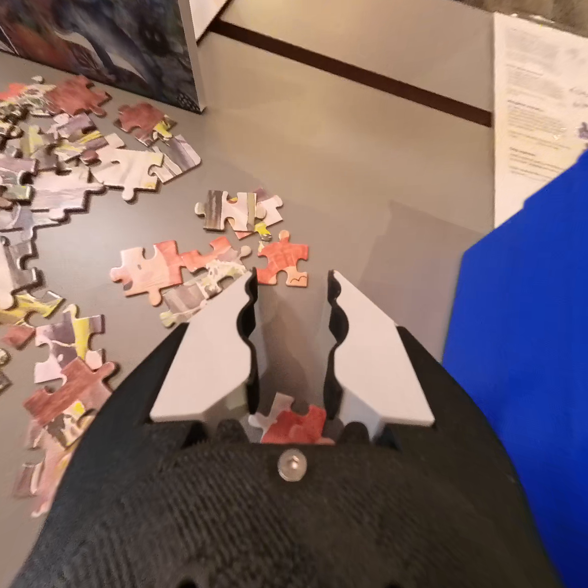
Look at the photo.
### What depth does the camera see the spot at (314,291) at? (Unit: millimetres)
Depth: 162 mm.

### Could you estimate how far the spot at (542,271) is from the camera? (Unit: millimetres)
It's about 104 mm away.

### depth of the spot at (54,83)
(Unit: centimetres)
19.4 cm or so.

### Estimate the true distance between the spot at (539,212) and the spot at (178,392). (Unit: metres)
0.172 m

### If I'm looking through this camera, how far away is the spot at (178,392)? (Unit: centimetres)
6.8 cm from the camera.

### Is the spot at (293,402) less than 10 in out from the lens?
yes

